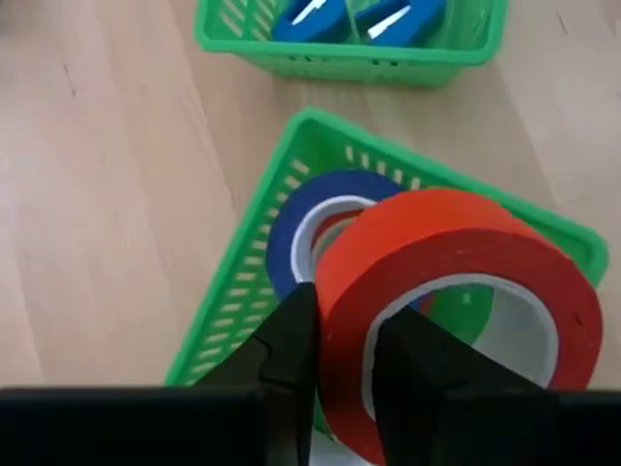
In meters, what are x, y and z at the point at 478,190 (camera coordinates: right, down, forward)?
(0.055, -0.014, 0.138)

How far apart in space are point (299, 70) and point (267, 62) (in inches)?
0.66

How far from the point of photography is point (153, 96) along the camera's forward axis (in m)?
0.229

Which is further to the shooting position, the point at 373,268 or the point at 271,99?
the point at 271,99

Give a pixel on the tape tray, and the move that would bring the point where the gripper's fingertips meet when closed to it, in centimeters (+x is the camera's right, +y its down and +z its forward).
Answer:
(241, 291), offset (-3.5, 0.4, 5.2)

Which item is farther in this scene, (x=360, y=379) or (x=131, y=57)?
(x=131, y=57)

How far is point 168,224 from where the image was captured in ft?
0.730

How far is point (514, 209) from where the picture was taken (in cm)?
13.9

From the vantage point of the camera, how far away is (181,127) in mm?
224

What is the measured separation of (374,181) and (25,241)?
0.215m

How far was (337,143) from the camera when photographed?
6.10 inches

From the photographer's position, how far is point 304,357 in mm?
69

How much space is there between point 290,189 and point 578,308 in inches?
3.85

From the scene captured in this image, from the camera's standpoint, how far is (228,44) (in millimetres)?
162

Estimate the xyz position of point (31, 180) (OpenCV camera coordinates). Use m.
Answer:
(-0.165, -0.031, 0.243)

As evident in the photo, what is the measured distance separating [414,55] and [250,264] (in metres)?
0.096

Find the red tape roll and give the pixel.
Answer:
(459,311)

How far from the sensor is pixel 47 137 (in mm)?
242

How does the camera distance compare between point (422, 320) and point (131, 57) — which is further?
point (131, 57)
